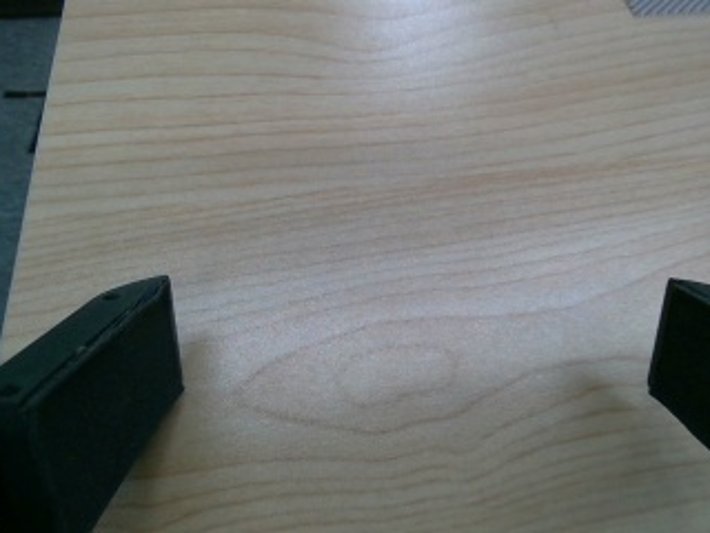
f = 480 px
In the actual world, point (382,25) is how far from point (467,471) in millimeters? Just the number. 126
checking depth order, point (382,25) or point (29,98) nearer the camera? point (382,25)
Point (467,471) — depth in millimeters? Just the number. 91
Tell me whether point (147,196) is closer to the camera than point (293,469). Reply YES or NO. NO
Find which of point (1,218) and point (231,72) lies farther from the camera. point (1,218)
Let me check the distance from point (29,98) to point (147,196). (Unit: millimeters) Just the number. 1095
